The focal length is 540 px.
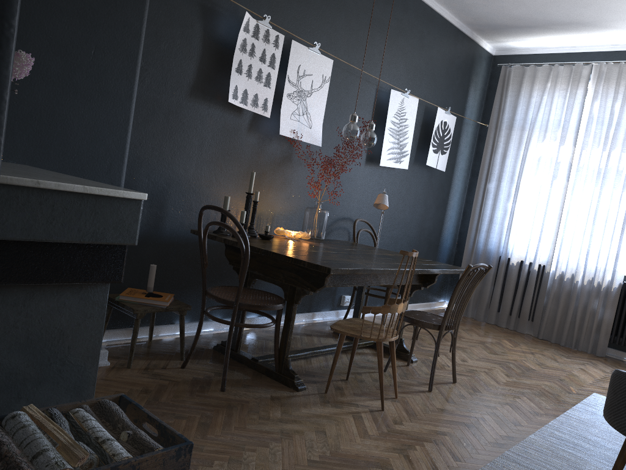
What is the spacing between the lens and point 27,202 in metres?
1.48

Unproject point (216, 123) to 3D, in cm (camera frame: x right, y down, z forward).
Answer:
(-62, -77, 347)

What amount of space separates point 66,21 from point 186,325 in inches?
76.2

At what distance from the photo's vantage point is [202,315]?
2932mm

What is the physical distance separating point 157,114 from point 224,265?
1122 millimetres

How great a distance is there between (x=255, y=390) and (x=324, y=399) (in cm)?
37

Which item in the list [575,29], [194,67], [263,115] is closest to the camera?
[194,67]

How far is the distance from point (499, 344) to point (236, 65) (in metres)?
3.36

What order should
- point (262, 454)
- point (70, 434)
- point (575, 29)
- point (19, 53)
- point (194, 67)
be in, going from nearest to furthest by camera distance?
point (70, 434), point (19, 53), point (262, 454), point (194, 67), point (575, 29)

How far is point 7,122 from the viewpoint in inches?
90.5

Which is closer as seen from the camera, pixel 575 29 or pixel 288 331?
pixel 288 331

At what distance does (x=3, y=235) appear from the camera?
4.75 feet

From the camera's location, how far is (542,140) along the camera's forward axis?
5.59m

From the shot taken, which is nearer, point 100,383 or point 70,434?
point 70,434

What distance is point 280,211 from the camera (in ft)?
13.3

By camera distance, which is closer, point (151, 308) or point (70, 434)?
point (70, 434)

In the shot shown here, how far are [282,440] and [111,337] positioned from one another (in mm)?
1374

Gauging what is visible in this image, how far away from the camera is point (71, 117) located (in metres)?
2.49

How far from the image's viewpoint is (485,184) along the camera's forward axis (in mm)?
5973

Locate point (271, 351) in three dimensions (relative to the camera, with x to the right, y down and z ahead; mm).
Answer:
(-270, 706, 3551)

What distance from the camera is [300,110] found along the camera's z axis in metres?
3.88

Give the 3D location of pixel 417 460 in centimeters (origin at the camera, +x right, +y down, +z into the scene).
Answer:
(45, 94, 235)

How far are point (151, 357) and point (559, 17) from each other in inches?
178
